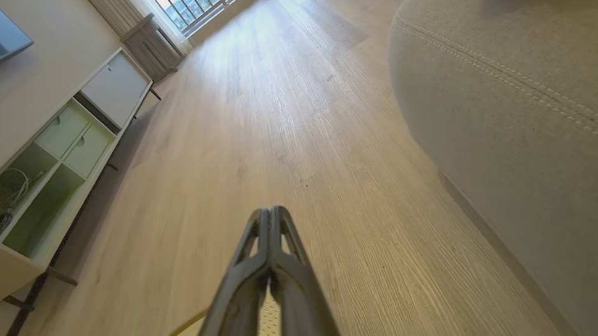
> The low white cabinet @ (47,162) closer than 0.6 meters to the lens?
No
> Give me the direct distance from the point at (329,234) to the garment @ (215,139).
No garment in view, so I can't say.
